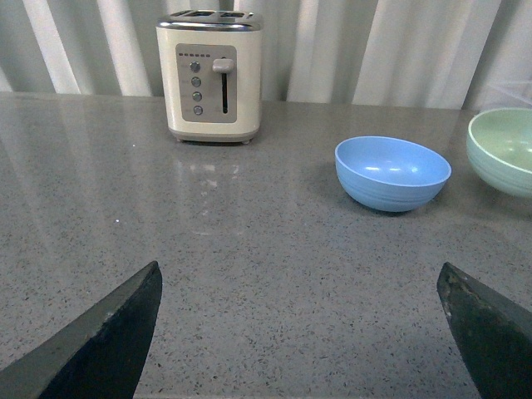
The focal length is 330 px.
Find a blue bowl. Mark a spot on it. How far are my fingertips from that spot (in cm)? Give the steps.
Where the fingertips would meet: at (294, 274), depth ≈ 10.2 cm
Blue bowl: at (392, 174), depth ≈ 44.4 cm
Ahead = object depth - fingertip depth = 44.4 - 10.2 = 34.2 cm
Right of the fingertips ≈ 16.1 cm
Down from the fingertips ≈ -6.1 cm
Straight-line distance = √(ahead² + right² + down²) = √(34.2² + 16.1² + (-6.1)²) = 38.3 cm
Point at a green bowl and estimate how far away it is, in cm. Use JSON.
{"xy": [499, 137], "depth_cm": 44.3}
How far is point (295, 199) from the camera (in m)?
0.413
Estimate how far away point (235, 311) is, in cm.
26.7
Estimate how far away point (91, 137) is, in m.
0.562
